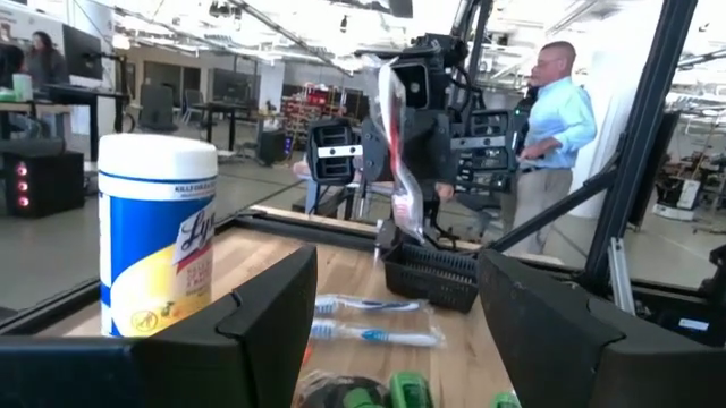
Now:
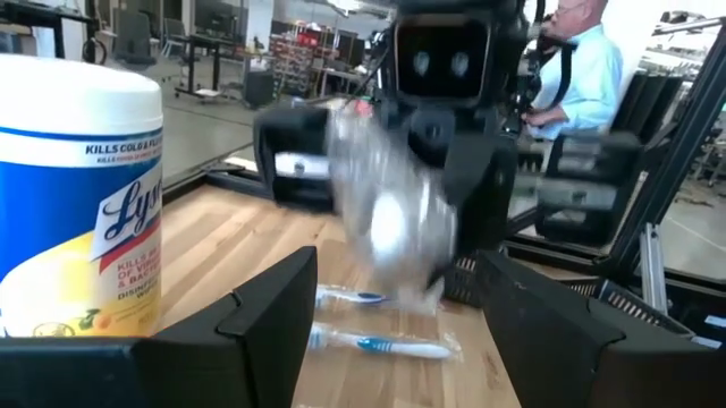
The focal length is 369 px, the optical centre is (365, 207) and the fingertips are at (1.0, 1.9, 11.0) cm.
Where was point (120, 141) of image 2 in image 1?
[193, 183]
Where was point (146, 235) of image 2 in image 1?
[205, 250]
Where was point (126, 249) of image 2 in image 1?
[193, 258]
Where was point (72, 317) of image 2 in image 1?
[157, 307]
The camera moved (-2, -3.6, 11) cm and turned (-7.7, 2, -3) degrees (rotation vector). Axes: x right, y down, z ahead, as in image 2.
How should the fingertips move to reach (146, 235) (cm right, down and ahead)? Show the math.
Match in image 1: (205, 250)
Lens distortion: small
With the camera's turn undone = (205, 250) rotated by (7.7, -2, 3) degrees = (190, 192)
Parallax in x = 190 - 146 = 44 px
Pixels from centre = 190 - 365 = -175 px
Depth = (focal length · move right - pixels from centre · move ahead) / parallax = (369 · (-2) - (-175) · 11) / 44 = (-738 - (-1925)) / 44 = 1187 / 44 = 27.0 cm
Right of the camera = (x - centre x) · depth / focal length = (146 - 365) · 27.0 / 369 = -16.0 cm
Down from the camera = (y - centre y) · depth / focal length = (235 - 207) · 27.0 / 369 = 2.0 cm
Offset = (right, down, depth) - fingertips = (-16.0, 2.0, 27.0) - (1.0, 1.9, 11.0) = (-17.0, 0.1, 16.0) cm
Would closing now pinch that exact spot? no
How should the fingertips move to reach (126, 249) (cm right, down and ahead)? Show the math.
Match in image 1: (193, 258)
Lens distortion: small
With the camera's turn undone = (193, 258) rotated by (7.7, -2, 3) degrees = (177, 199)
Parallax in x = 177 - 126 = 51 px
Pixels from centre = 177 - 365 = -188 px
Depth = (focal length · move right - pixels from centre · move ahead) / parallax = (369 · (-2) - (-188) · 11) / 51 = (-738 - (-2068)) / 51 = 1330 / 51 = 26.1 cm
Right of the camera ≈ -17.1 cm
Down from the camera ≈ 3.1 cm
Offset = (right, down, depth) - fingertips = (-17.1, 3.1, 26.1) - (1.0, 1.9, 11.0) = (-18.1, 1.2, 15.1) cm
Would closing now pinch that exact spot? no
